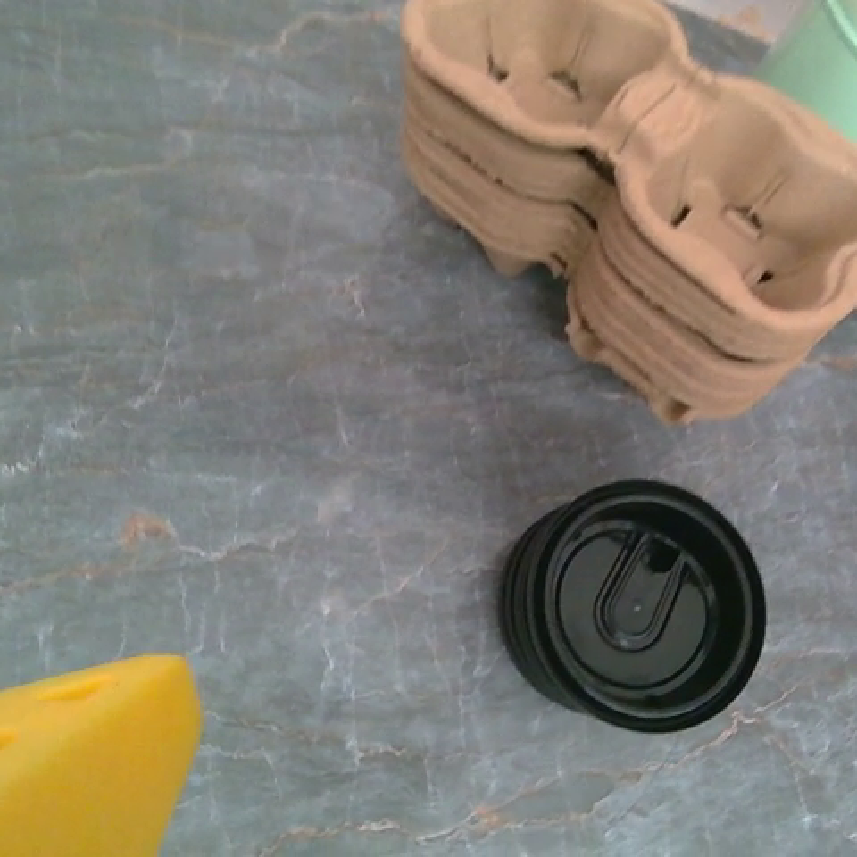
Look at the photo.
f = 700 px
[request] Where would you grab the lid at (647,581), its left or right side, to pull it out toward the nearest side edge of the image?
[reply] Right
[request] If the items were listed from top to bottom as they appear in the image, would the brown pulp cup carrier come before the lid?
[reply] Yes
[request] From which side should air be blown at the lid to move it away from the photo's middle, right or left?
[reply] Left
